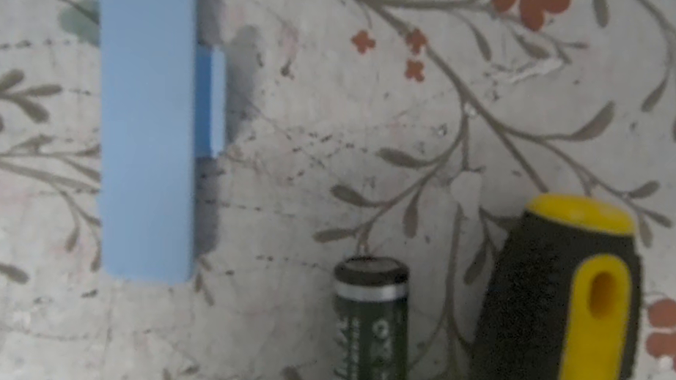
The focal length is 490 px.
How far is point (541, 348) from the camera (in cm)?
7.9
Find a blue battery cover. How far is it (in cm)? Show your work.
Pixel: (149, 90)
Opposite edges: (100, 94), (226, 94)
Apparent size = 226 - 100 = 126 px
Real size ≈ 2.2 cm
Depth = focal length · real size / apparent size = 490 · 2.2 / 126 = 8.6 cm
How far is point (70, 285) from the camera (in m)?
0.088
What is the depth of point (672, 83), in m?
0.104
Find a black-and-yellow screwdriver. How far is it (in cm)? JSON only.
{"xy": [564, 378], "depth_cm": 7.8}
